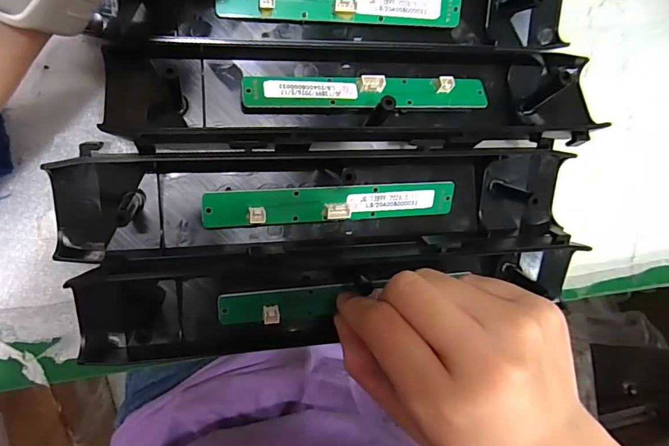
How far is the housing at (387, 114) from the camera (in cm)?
22.2
